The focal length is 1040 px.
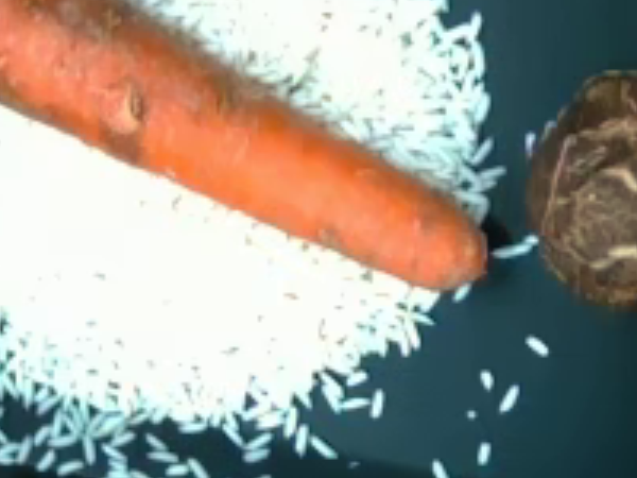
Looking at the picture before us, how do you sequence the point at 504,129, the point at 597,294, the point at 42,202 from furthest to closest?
the point at 42,202
the point at 504,129
the point at 597,294

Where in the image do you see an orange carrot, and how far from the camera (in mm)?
[106,58], 194 mm

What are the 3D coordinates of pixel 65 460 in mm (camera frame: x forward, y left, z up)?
(236, 56, -50)

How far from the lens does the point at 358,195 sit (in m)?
0.194

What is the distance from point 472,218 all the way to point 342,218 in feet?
0.101

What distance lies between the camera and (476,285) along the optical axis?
212 mm

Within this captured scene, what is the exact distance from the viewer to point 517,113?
0.207 metres

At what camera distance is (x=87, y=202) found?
229mm

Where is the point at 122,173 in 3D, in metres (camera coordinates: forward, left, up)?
(0.226, 0.040, 0.013)

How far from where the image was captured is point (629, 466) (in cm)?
20.9

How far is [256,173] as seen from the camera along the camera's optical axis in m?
0.195

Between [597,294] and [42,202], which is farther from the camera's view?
[42,202]

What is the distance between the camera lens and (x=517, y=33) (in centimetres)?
20.6

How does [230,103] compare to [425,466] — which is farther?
[425,466]

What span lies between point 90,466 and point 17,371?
0.087ft

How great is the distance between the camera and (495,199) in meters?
0.209

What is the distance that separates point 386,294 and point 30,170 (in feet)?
0.263

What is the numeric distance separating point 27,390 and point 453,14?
12.3cm
